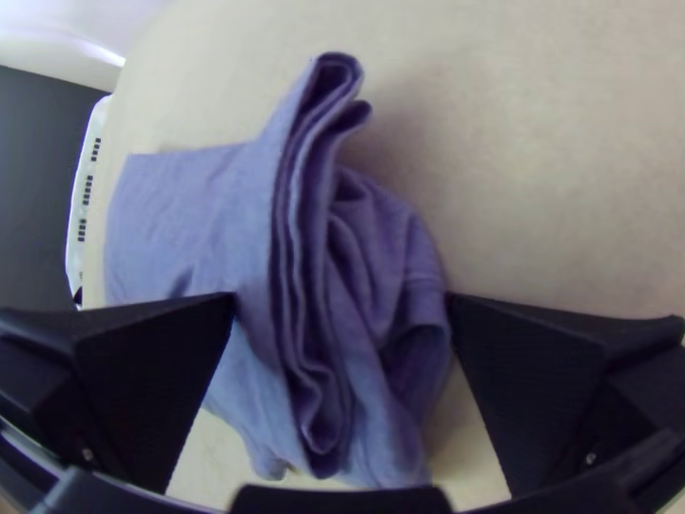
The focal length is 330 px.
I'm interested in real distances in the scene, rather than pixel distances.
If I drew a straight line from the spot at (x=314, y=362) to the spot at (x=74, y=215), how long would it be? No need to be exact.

1.13 m

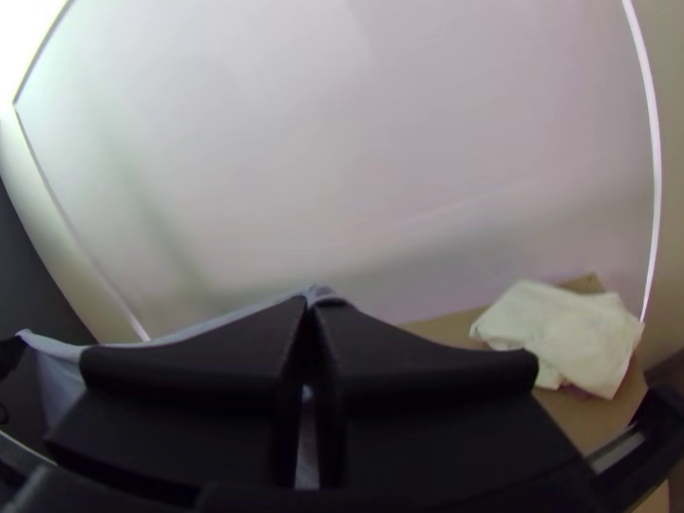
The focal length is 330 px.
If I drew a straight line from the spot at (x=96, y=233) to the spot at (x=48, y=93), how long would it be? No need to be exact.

0.57 m

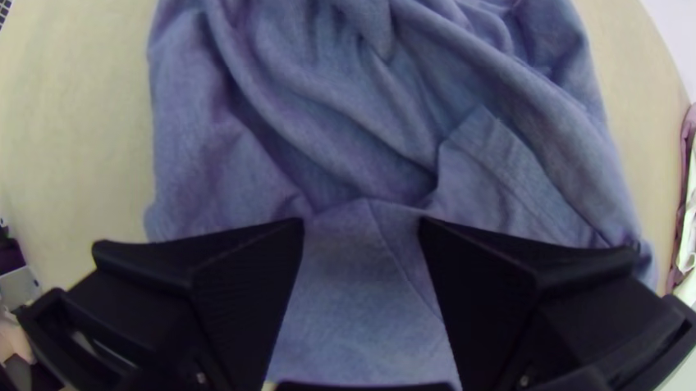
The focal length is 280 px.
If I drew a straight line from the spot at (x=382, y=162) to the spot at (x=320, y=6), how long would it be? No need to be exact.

0.09 m

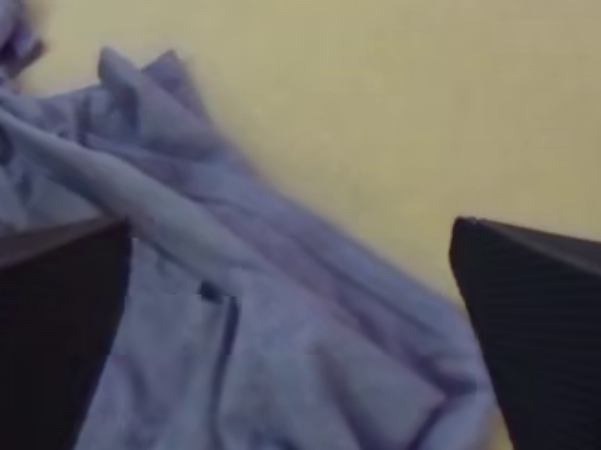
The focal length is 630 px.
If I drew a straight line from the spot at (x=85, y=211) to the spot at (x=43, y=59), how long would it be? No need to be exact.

0.14 m

